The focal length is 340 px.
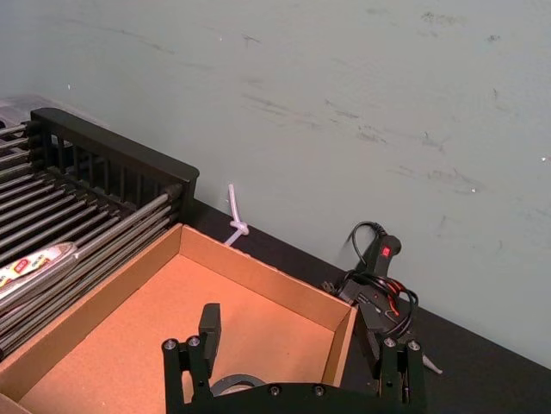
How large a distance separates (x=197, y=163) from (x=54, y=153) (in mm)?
173

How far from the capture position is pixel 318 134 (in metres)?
0.378

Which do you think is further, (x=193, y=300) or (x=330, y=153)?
(x=330, y=153)

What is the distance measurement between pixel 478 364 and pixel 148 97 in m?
0.503

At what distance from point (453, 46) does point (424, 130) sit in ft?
0.251

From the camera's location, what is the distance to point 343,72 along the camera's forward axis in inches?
13.44

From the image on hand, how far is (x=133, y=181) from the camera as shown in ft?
1.268

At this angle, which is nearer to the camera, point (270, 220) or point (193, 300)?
point (193, 300)

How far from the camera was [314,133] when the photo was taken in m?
0.379

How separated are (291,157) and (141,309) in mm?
228

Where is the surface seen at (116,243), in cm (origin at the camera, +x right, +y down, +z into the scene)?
(-13.3, 2.6, 27.8)

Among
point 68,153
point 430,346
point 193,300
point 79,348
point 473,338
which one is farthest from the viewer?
point 68,153

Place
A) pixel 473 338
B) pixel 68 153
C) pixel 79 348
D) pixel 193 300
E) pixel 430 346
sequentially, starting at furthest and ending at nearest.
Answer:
pixel 68 153 → pixel 473 338 → pixel 430 346 → pixel 193 300 → pixel 79 348

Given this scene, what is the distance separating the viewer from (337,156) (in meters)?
0.380

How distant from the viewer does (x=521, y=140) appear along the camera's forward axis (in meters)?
0.306

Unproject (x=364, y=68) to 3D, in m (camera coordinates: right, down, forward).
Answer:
(0.086, -0.141, 0.332)

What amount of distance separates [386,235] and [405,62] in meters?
0.181

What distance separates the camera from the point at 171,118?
0.447m

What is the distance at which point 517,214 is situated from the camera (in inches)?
13.10

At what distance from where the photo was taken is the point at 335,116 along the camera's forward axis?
0.363m

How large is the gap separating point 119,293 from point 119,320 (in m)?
0.023

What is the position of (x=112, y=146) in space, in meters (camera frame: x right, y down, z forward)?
(-0.179, -0.071, 0.364)
